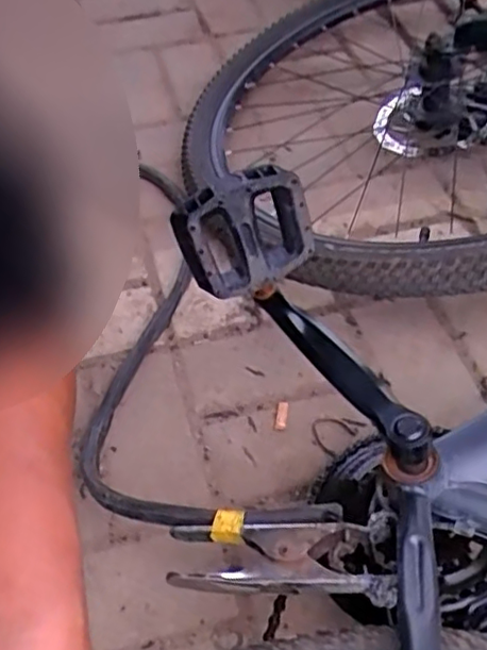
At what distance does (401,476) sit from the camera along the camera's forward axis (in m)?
0.440

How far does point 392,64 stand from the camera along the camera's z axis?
76.7 centimetres

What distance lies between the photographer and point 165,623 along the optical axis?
1.716 ft

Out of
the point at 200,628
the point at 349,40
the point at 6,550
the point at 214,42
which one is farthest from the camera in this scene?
the point at 214,42

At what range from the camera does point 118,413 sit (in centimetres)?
63.7

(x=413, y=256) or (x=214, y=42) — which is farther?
(x=214, y=42)

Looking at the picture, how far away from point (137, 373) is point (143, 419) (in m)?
0.052

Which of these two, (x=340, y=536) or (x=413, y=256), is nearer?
(x=340, y=536)

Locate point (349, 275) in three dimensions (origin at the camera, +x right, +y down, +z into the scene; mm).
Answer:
(98, -46, 615)

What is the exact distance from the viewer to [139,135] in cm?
89.0

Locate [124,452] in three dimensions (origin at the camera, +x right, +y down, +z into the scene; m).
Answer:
(-0.116, 0.125, 0.617)

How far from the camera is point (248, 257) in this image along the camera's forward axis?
0.486 metres

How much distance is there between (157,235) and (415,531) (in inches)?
18.54

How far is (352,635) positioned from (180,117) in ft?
2.239

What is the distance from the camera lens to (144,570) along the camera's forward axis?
0.549 metres

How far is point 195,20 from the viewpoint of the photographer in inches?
39.03

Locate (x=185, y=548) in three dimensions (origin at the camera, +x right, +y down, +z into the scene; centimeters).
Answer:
(-5.1, 19.6, 55.5)

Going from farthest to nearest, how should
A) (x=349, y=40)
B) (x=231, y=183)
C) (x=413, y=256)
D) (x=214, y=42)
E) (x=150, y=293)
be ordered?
(x=214, y=42) > (x=349, y=40) > (x=150, y=293) > (x=413, y=256) > (x=231, y=183)

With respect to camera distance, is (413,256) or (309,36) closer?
(413,256)

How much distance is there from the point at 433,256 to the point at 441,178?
0.221m

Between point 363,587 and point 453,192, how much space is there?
0.520 m

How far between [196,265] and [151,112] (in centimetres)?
50.5

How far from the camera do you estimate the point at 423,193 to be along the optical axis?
786 millimetres
